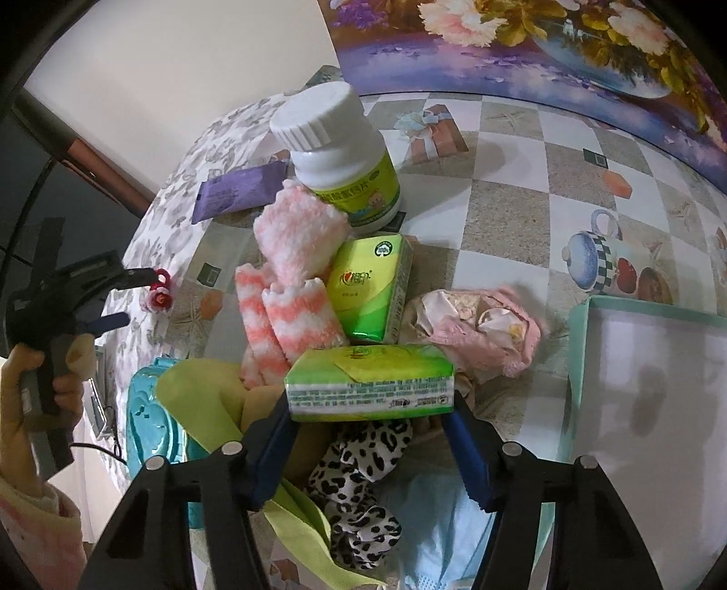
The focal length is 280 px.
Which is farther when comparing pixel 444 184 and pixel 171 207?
pixel 171 207

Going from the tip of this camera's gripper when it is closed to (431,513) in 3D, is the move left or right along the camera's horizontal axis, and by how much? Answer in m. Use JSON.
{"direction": "right", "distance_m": 0.032}

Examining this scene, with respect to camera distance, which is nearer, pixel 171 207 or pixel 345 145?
pixel 345 145

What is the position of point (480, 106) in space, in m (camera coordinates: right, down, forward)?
(0.117, -0.222, 0.209)

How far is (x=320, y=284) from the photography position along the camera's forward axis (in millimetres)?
140

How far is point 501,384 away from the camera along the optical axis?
0.469 ft

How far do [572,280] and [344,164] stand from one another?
0.157 meters

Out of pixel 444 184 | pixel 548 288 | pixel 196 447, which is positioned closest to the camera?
pixel 196 447

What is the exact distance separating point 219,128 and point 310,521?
0.615 metres

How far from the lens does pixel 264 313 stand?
15.6 cm

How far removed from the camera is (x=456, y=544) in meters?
0.106

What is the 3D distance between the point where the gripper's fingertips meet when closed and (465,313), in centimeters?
6.5

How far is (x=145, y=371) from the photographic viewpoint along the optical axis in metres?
0.117

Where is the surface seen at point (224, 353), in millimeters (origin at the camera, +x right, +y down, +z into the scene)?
(-120, 28, 210)

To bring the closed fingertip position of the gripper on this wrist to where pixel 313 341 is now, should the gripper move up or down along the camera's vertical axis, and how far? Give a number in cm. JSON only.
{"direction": "up", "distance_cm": 2.5}

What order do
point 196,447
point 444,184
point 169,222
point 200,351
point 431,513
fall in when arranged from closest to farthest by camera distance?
point 196,447 < point 431,513 < point 444,184 < point 200,351 < point 169,222

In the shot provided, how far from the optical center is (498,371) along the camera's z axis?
0.125 meters

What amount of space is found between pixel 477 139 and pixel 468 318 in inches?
6.97

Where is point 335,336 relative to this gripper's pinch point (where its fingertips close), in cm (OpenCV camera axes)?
(-1.8, -2.8, 1.3)

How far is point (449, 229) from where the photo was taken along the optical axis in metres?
0.181

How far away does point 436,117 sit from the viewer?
8.69 inches

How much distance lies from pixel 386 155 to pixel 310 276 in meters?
0.089

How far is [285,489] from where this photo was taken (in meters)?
0.103

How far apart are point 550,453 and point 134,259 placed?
1.896 ft

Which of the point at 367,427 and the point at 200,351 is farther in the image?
the point at 200,351

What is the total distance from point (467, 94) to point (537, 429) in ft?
1.078

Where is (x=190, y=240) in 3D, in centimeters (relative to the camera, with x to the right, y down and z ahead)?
(-21.7, -9.7, 28.2)
